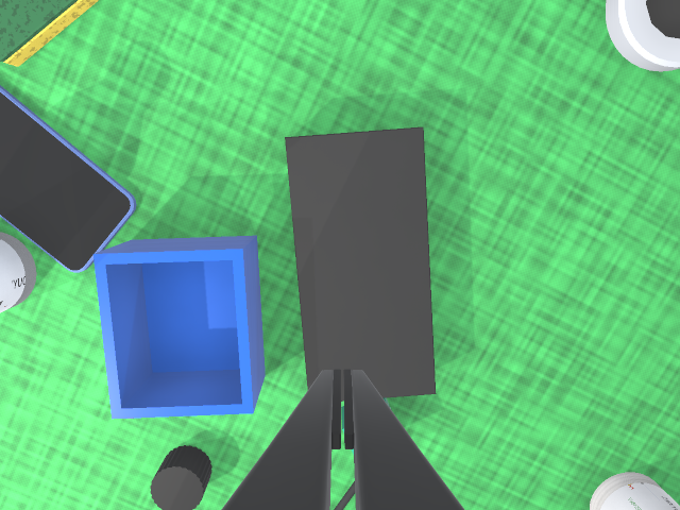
For this image, determine the depth of the box at (x=363, y=256). Roughly is fine.

37cm

At what distance from the camera does the bin at (x=182, y=326) appear? Roughly is fine.

41cm

Please report the distance between the lens and the phone at (x=55, y=189). Roughly is fine.

38cm

Work out how far the box at (x=363, y=256) is from the bin at (x=182, y=326). Roughly is fine.

16cm

dist the phone at (x=55, y=189) to the cap at (x=182, y=479)? Roughly is fine.

24cm

Please tell me whether the point at (x=392, y=146) or the point at (x=597, y=290) is farther from the camera.

the point at (x=597, y=290)

Tell me how far it is between the point at (x=202, y=115) and the point at (x=228, y=327). Roughly is fine.

16cm

Give me the depth of the point at (x=202, y=115). Roughly is fine.

39cm

